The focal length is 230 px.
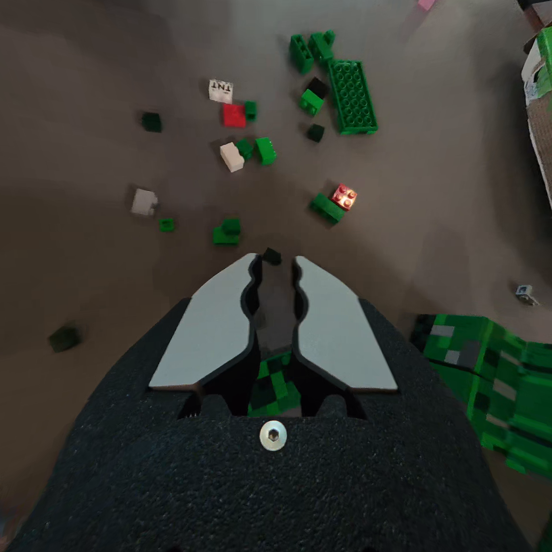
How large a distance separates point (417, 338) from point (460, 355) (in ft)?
0.116

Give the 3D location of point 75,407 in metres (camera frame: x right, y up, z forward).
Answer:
(-0.111, -0.073, 0.128)

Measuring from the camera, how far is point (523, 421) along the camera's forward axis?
12.2 cm

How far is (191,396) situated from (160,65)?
0.223m

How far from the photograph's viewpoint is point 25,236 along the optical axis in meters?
0.136

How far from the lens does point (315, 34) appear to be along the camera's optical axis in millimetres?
191

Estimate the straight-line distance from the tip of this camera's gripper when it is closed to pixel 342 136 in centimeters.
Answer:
12.9

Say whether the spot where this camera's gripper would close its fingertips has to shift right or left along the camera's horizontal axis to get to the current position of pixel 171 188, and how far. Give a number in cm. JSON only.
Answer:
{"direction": "left", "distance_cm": 7.1}

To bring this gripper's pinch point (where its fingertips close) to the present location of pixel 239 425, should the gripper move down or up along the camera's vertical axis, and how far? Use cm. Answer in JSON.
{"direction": "down", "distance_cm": 4.3}

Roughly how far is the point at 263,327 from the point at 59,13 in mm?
258

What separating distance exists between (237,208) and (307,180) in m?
0.059

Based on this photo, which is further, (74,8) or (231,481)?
(74,8)

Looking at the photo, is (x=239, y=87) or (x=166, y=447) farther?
(x=239, y=87)

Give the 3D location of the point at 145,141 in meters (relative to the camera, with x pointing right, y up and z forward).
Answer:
(-0.089, 0.092, 0.159)

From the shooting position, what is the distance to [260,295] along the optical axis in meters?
0.159

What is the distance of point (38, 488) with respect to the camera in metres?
0.120

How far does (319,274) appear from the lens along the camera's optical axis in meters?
0.108

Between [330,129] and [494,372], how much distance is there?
0.201m

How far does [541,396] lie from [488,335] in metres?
0.036

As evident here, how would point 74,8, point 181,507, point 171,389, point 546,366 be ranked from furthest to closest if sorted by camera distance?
point 74,8, point 546,366, point 171,389, point 181,507

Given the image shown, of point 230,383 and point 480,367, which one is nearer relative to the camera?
point 230,383

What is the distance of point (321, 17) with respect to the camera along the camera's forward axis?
0.676ft

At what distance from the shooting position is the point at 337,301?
9.2cm

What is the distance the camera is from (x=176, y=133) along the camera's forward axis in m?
0.164

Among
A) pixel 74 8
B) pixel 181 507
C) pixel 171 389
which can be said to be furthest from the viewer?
pixel 74 8

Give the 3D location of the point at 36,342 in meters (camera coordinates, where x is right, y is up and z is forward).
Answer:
(-0.133, -0.037, 0.129)

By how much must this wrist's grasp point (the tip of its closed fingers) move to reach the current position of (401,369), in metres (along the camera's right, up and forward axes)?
(0.036, -0.037, -0.076)
